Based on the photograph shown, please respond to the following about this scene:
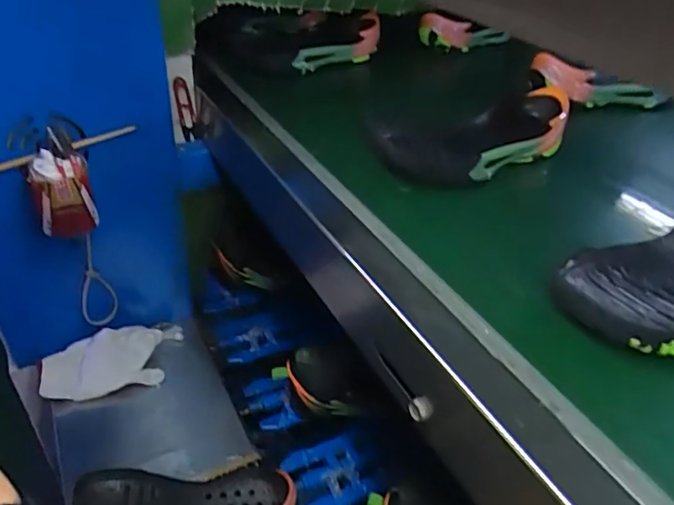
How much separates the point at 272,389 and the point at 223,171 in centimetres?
33.9

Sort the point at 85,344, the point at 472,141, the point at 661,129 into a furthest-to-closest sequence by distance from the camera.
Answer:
the point at 85,344 > the point at 661,129 > the point at 472,141

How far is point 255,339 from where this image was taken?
900mm

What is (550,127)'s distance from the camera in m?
0.599

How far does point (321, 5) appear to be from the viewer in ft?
2.536

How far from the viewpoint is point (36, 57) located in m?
0.815

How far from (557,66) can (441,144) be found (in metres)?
0.255

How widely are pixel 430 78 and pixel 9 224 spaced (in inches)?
27.23

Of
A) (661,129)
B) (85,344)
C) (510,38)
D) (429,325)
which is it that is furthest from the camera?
(510,38)

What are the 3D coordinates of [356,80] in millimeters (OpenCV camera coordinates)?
(31, -285, 900)

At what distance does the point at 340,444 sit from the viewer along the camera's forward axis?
0.763 metres

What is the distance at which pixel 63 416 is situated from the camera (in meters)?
0.748

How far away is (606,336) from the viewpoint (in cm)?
36.8

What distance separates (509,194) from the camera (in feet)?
1.878

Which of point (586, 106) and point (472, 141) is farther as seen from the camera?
point (586, 106)

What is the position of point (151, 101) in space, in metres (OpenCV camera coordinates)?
(-0.268, -0.218, 0.760)

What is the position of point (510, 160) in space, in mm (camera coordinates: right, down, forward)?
(181, -96, 580)

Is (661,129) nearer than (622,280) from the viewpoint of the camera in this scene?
No

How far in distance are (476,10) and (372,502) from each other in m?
0.704

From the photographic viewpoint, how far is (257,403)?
0.803 meters

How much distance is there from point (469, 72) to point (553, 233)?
454mm

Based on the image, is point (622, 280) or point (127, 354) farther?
point (127, 354)

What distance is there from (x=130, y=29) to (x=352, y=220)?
1.446 feet
